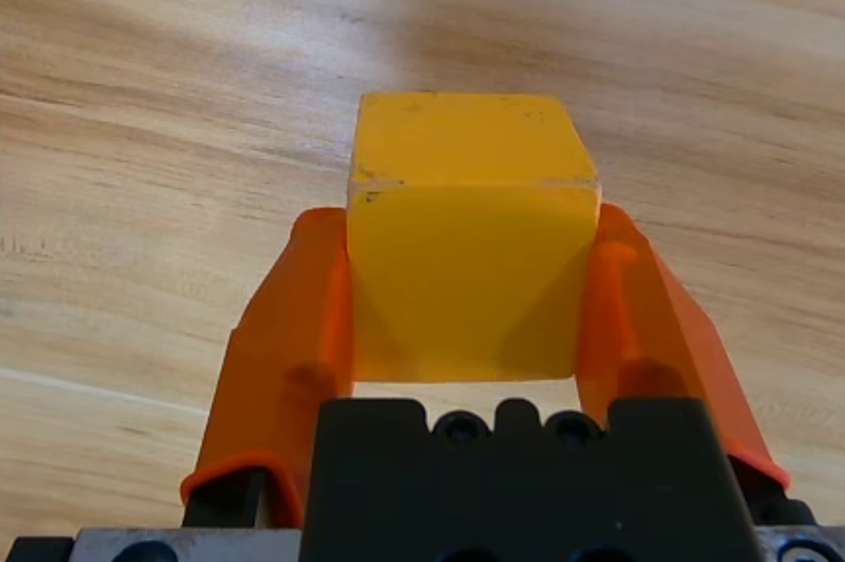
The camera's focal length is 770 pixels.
Give the depth of the yellow cube at (475, 187) relative to the camera.
A. 0.055 metres
B. 0.025 metres
C. 0.119 metres
=> C.
What would you say the width of the yellow cube at (475, 187) is?
A. 0.039 metres
B. 0.072 metres
=> A.
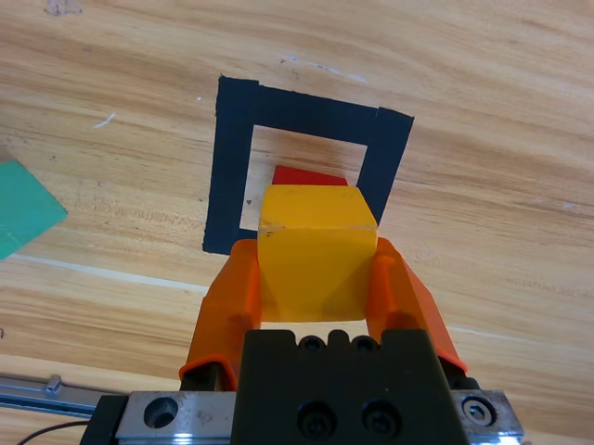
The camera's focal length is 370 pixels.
Give the depth of the yellow cube at (318, 229) relative to the camera.
A. 0.261 metres
B. 0.120 metres
C. 0.025 metres
D. 0.055 metres
=> B.
